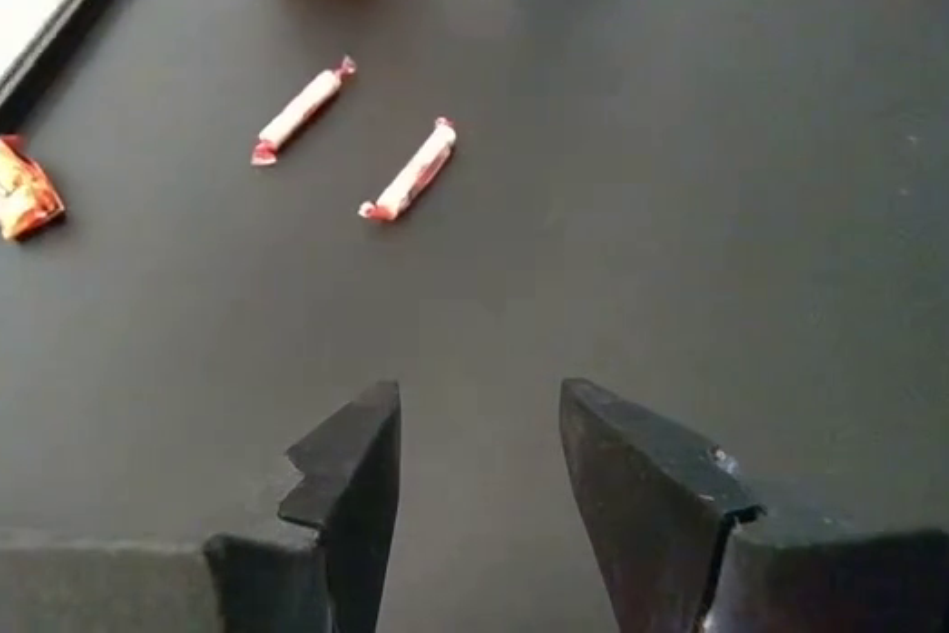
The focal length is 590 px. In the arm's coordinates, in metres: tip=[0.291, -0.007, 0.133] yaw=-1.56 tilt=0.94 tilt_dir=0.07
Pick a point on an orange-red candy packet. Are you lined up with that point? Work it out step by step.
Orange-red candy packet: pixel (26, 205)
Spot straight below the gripper: (485, 561)
Offset right in the picture ≈ -0.254 m
Offset up in the picture ≈ 0.196 m
Picture right, in the arm's axes = (cos(yaw), sin(yaw)) = (cos(-1.56), sin(-1.56)) = (0.011, -1.000)
Picture up, in the arm's axes = (-sin(yaw), cos(yaw)) = (1.000, 0.011)
Move = offset right * picture right + offset up * picture up = -0.254 * (0.011, -1.000) + 0.196 * (1.000, 0.011) = (0.193, 0.256) m
Goal = tip + move = (0.291, -0.007) + (0.193, 0.256) = (0.484, 0.249) m
Length of the move = sqrt(0.193^2 + 0.256^2) = 0.321 m
Lined up (within 0.02 m)? 0.321 >= 0.02, so no
